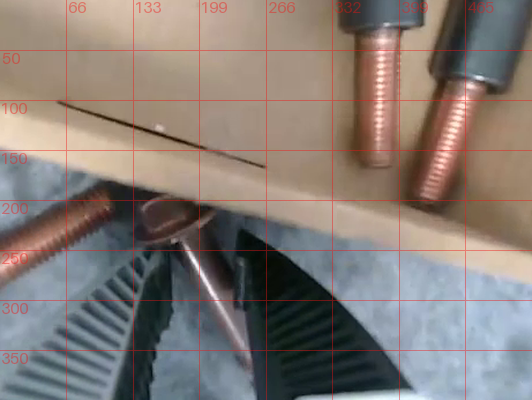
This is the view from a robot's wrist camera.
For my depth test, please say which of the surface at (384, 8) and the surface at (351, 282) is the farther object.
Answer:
surface at (351, 282)
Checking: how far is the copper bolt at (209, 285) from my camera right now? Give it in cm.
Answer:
12.1
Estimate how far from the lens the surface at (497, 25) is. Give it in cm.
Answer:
13.1
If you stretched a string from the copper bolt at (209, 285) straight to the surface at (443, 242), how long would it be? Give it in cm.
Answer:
5.2
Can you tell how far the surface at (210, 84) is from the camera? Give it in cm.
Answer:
12.4
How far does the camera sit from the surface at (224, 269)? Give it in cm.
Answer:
12.3
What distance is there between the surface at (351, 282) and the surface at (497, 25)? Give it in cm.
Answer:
7.3
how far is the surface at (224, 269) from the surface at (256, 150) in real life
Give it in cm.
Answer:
3.1
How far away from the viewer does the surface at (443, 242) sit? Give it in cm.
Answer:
10.5
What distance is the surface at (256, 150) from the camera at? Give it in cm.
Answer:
13.0
